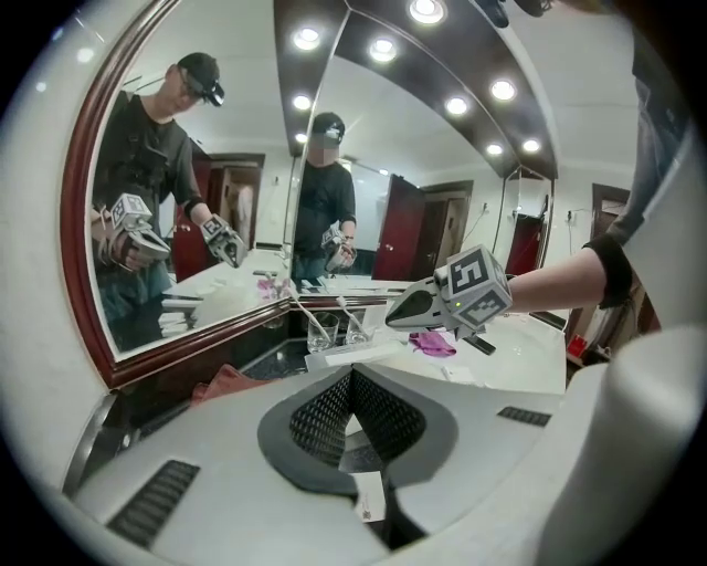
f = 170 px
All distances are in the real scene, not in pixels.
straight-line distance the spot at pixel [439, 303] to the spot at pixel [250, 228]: 2.3 m
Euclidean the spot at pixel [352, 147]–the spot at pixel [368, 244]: 1.4 m
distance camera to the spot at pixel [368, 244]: 2.6 m
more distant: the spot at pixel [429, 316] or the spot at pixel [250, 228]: the spot at pixel [250, 228]
